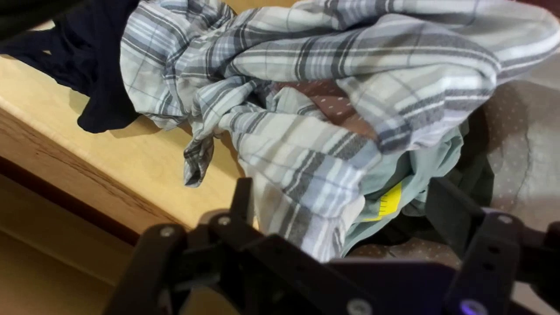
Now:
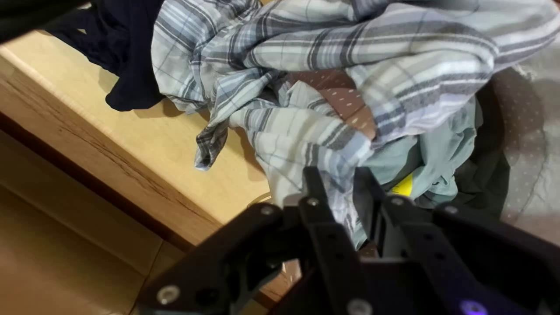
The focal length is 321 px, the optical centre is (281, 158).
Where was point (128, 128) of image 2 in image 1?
[105, 149]
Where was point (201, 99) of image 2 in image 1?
[179, 113]
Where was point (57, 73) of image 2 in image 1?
[24, 97]
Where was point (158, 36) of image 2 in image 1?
[126, 53]
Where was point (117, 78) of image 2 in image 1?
[88, 98]
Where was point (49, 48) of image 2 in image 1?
[13, 72]
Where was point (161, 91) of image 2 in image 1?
[136, 109]
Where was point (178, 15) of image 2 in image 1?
[145, 29]
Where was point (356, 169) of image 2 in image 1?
moved
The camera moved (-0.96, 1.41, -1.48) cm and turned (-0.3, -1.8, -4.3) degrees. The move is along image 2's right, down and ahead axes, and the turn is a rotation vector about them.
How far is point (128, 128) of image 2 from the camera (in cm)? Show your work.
In image 1: (105, 149)
Lens distortion: small
With the camera's turn undone = (105, 149) rotated by (0.3, 1.8, 4.3) degrees = (119, 135)
Parallax in x = 119 - 128 = -9 px, too small to triangulate
Depth ≈ 59.8 cm
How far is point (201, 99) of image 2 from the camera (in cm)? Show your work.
In image 1: (179, 113)
Lens distortion: small
With the camera's turn undone = (179, 113) rotated by (0.3, 1.8, 4.3) degrees = (194, 105)
Parallax in x = 194 - 201 = -7 px, too small to triangulate
Depth ≈ 49.8 cm
